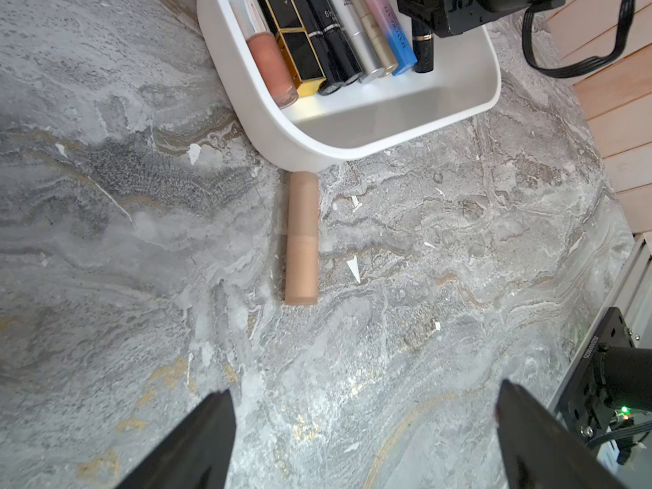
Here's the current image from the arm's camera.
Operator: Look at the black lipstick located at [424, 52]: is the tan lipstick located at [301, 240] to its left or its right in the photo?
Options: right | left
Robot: left
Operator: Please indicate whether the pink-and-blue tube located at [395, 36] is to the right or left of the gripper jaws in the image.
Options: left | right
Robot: right
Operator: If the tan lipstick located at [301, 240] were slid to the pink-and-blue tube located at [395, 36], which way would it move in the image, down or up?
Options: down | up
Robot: up
